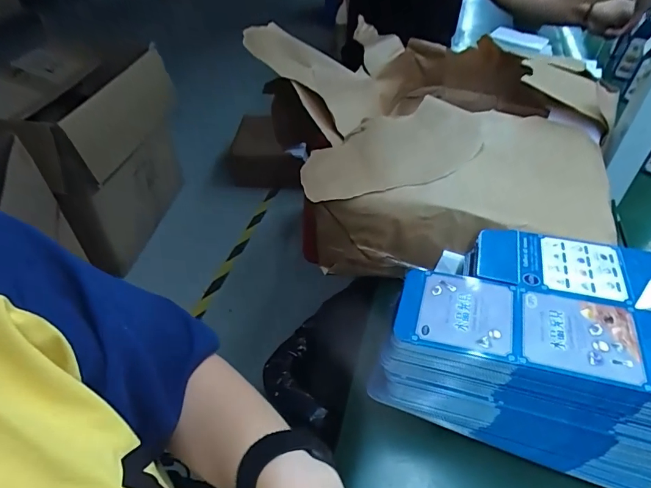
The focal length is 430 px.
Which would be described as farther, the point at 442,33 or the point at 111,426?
the point at 442,33

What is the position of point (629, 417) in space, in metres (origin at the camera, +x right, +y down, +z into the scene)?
(0.227, 0.129, 0.304)

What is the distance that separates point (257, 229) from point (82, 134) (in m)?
0.599

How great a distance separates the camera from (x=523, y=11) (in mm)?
1105

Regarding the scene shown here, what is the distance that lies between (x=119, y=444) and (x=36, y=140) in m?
1.146

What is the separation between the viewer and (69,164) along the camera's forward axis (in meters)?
1.187

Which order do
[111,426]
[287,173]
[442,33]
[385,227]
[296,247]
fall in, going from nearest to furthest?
[111,426], [385,227], [442,33], [296,247], [287,173]

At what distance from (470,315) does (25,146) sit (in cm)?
120.8

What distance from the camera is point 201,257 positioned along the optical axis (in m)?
1.548

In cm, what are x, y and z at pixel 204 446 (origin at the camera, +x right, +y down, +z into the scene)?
(-8.7, 14.7, 30.4)

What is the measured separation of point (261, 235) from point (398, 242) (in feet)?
3.658

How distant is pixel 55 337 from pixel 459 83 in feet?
2.750

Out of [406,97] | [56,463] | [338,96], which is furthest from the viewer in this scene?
[406,97]

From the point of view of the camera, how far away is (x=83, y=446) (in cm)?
20.2

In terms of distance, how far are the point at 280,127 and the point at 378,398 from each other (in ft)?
2.040

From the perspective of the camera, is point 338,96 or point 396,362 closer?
point 396,362

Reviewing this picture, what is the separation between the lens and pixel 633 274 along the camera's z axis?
36.6cm

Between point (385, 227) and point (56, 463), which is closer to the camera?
point (56, 463)

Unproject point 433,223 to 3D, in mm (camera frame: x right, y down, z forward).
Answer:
(115, -21, 454)

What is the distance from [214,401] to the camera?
316 millimetres

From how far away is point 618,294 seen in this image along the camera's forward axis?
350mm

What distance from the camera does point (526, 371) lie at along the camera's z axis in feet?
1.021

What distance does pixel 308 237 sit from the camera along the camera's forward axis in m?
1.458
